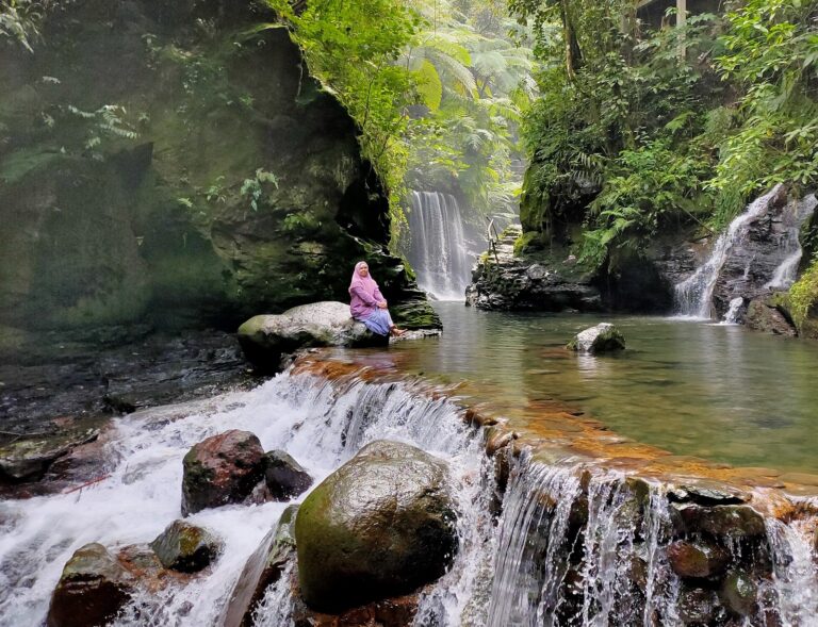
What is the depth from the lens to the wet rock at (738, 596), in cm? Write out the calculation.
Edges: (738, 570), (738, 615)
Real size across the line of sight: about 24.0 cm
Size in the image = 615 - 570 = 45 px
Focal length: about 570 px
Distance from the camera = focal length * real size / size in the image = 570 * 24.0 / 45 = 304.0 cm
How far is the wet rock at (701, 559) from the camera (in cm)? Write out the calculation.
Edges: (666, 555), (727, 561)
Real size across the line of sight: about 33.5 cm
Size in the image = sqrt((727 - 666)^2 + (561 - 555)^2) = 61 px
Distance from the camera = focal length * real size / size in the image = 570 * 33.5 / 61 = 313.0 cm
